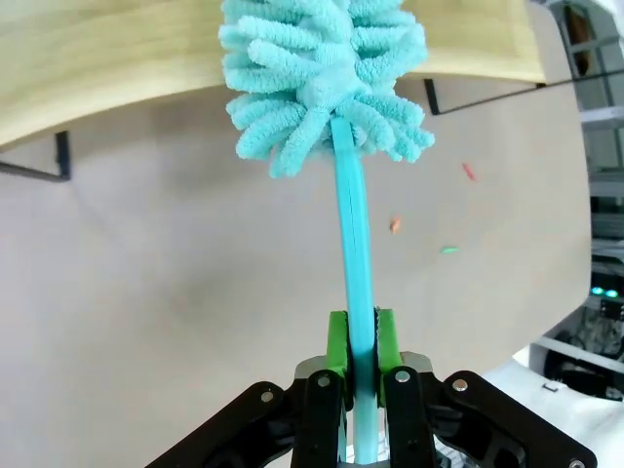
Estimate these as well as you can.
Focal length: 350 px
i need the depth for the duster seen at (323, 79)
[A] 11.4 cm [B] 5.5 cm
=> A
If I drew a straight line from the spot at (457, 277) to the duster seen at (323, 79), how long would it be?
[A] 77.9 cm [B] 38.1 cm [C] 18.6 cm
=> B
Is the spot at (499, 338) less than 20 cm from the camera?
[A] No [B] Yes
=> A
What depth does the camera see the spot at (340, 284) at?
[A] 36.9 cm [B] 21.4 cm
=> A
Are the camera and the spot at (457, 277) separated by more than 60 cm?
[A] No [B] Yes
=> A
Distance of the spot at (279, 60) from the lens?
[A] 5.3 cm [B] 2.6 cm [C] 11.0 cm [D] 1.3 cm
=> C
